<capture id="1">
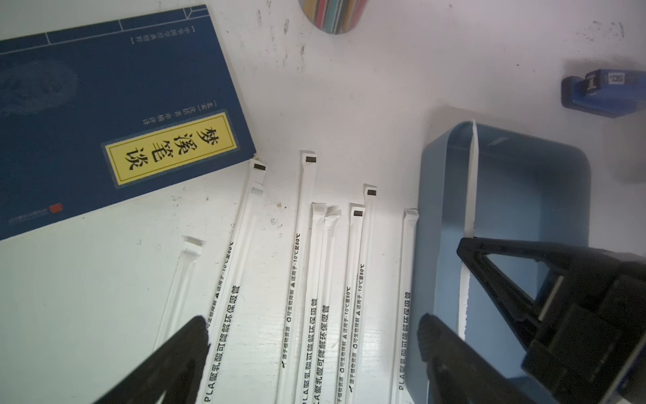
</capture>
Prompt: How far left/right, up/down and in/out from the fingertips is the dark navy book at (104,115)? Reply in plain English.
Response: The arm brings its fingertips to the dark navy book at (104,115) by translating the gripper 16 cm left, 6 cm up and 12 cm forward.

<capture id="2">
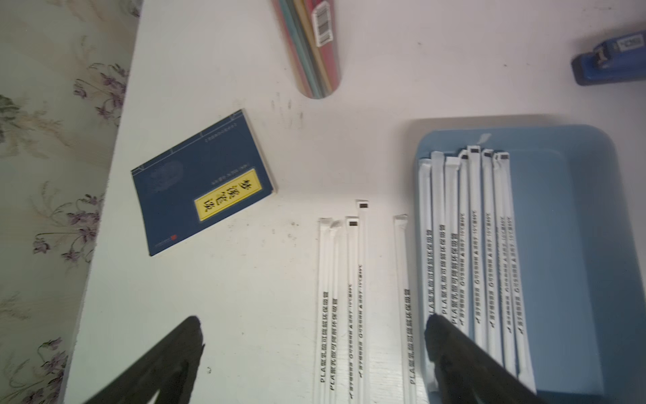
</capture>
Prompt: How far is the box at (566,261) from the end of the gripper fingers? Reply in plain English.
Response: The straight-line distance between the gripper tips and the box at (566,261) is 30 cm.

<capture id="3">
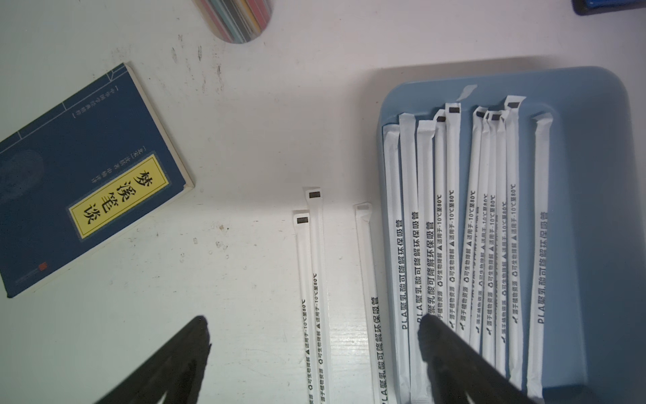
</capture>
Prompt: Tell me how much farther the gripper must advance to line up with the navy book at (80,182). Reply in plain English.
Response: Ignoring sideways offset, the navy book at (80,182) is ahead of the fingertips along the gripper's pointing direction by 13 cm.

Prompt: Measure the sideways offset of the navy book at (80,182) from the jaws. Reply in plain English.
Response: The left/right gap between the gripper fingers and the navy book at (80,182) measures 22 cm left.

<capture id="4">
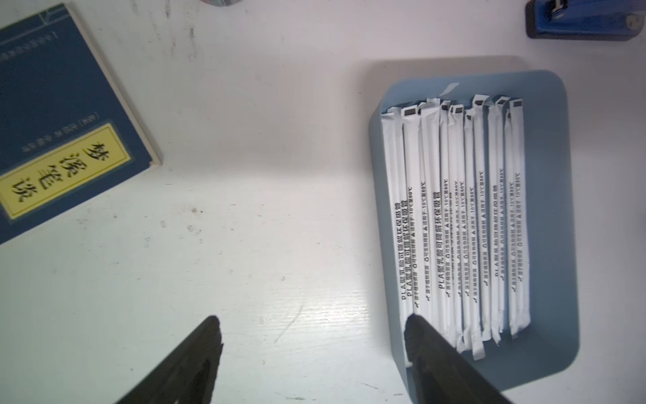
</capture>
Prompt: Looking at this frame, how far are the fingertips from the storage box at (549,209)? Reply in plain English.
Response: The distance from the fingertips to the storage box at (549,209) is 27 cm.

